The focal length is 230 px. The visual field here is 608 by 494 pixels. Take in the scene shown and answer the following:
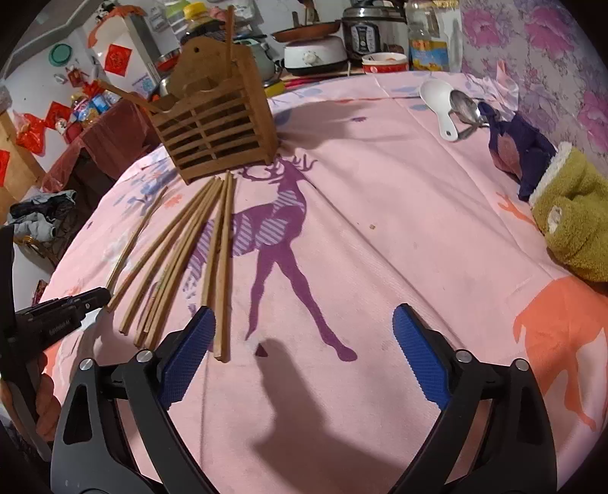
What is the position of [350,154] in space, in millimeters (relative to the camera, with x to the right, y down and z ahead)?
(48, -93, 232)

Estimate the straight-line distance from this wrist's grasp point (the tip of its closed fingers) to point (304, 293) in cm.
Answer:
1.5

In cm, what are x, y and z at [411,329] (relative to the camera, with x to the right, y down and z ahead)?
(4.5, 3.6, 8.7)

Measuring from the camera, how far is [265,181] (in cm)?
24.3

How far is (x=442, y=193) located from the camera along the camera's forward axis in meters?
0.165

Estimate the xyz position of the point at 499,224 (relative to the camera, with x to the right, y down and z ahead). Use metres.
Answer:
(0.149, -0.014, 0.133)

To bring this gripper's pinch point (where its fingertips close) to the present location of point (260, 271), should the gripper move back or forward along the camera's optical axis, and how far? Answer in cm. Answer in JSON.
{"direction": "forward", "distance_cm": 3.5}

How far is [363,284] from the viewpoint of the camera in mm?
136

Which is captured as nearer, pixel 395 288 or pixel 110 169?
pixel 395 288

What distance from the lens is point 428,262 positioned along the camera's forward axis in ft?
0.436

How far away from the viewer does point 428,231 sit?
0.482ft

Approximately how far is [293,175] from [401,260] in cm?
14.2

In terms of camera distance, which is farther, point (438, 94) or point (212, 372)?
point (438, 94)

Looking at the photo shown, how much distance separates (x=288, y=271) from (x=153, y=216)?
0.232m

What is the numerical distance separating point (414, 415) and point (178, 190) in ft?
1.183

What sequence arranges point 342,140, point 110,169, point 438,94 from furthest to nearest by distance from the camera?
point 110,169 → point 438,94 → point 342,140

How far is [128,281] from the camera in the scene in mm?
197

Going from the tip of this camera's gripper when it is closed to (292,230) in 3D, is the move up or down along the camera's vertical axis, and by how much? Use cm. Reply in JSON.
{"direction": "up", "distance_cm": 4.6}

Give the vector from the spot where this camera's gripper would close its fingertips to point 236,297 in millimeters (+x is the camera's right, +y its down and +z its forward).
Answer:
(-48, 2, 26)

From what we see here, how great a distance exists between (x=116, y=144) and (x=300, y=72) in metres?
1.546

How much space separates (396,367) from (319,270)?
0.078 m

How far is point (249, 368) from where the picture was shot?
0.120m

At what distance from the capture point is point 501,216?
137 millimetres

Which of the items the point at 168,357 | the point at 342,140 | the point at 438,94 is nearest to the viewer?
the point at 168,357

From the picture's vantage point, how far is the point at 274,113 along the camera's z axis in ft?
1.267

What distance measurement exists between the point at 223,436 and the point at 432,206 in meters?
0.210

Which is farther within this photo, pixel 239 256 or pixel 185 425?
pixel 239 256
